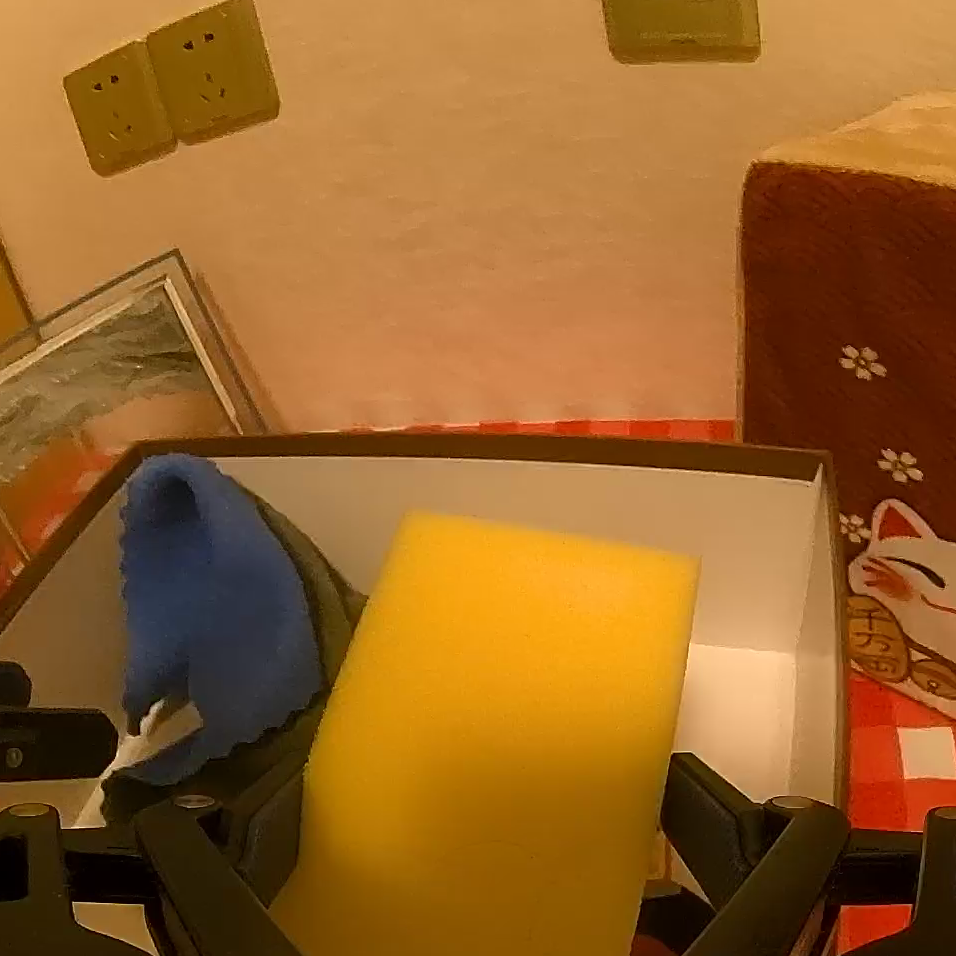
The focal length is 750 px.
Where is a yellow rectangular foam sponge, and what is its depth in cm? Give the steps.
Position in the image: (486, 772)
Edges: (318, 731), (660, 799)
Apparent size = √((660 − 318)² + (799 − 731)²) = 349 px
Real size ≈ 6.0 cm
Distance from the camera = focal length × real size / apparent size = 750 × 6.0 / 349 = 12.9 cm
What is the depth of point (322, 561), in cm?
36.7
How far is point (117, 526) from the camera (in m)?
0.357
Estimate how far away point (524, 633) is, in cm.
13.5
